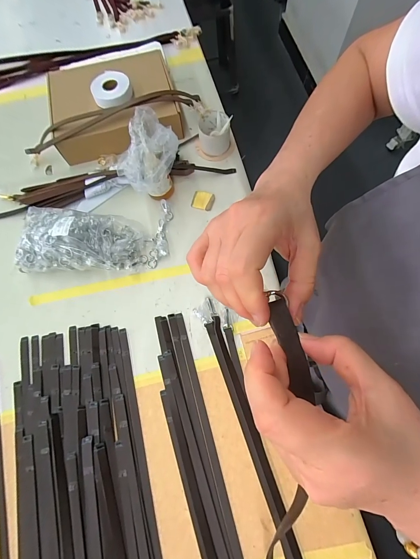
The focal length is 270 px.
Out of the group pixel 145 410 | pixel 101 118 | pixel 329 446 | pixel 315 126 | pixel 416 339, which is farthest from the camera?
pixel 101 118

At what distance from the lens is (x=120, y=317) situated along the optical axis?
1.999ft

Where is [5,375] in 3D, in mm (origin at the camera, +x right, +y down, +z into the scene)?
(-432, 203, 579)

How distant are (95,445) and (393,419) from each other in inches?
21.08

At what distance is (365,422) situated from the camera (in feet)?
0.465

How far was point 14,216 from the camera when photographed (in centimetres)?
69.7

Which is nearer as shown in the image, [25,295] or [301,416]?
[301,416]

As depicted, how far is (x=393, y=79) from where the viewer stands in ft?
0.809

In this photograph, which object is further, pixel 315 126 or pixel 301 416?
pixel 315 126

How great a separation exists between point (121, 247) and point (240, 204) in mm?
475

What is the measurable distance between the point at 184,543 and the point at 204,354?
317mm

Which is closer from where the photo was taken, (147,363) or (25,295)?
(147,363)

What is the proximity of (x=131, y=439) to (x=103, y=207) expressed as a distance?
55.3 centimetres

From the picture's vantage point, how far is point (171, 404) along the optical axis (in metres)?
0.543

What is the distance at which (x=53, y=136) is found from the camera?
671 millimetres

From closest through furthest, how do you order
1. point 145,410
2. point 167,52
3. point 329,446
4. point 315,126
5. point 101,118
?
point 329,446 → point 315,126 → point 145,410 → point 101,118 → point 167,52

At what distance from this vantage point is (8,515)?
19.32 inches

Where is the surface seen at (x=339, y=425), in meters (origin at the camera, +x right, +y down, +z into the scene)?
(0.064, 0.072, 0.134)

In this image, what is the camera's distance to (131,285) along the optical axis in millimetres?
633

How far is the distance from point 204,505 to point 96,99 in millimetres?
920

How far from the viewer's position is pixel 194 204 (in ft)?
2.253

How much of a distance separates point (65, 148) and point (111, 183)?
0.145 meters

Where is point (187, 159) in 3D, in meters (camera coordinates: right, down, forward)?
(-0.061, -0.324, 0.736)
